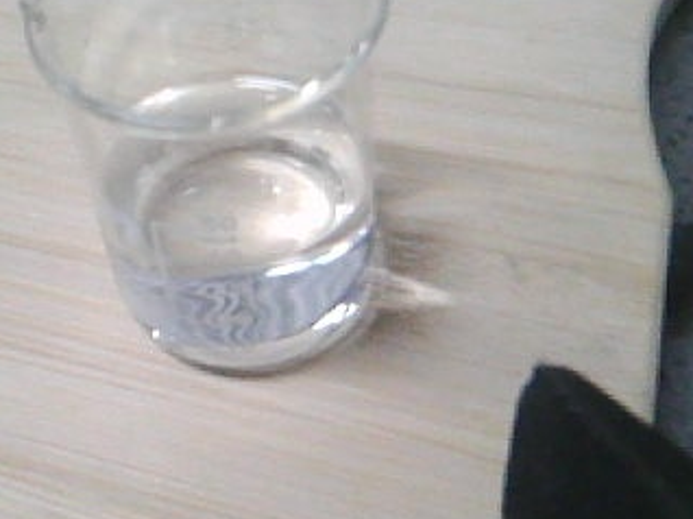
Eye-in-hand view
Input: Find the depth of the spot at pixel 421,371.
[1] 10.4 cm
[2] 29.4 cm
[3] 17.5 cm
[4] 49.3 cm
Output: [3] 17.5 cm
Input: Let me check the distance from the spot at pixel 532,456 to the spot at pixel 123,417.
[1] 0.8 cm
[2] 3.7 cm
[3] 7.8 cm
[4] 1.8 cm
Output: [3] 7.8 cm
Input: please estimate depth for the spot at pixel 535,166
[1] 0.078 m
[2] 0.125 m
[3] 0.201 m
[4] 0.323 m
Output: [3] 0.201 m
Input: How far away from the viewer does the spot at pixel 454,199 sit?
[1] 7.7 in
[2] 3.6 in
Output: [1] 7.7 in
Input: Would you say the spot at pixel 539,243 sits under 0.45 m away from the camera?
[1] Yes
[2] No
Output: [1] Yes
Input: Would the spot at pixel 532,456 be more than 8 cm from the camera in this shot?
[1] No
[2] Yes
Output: [2] Yes
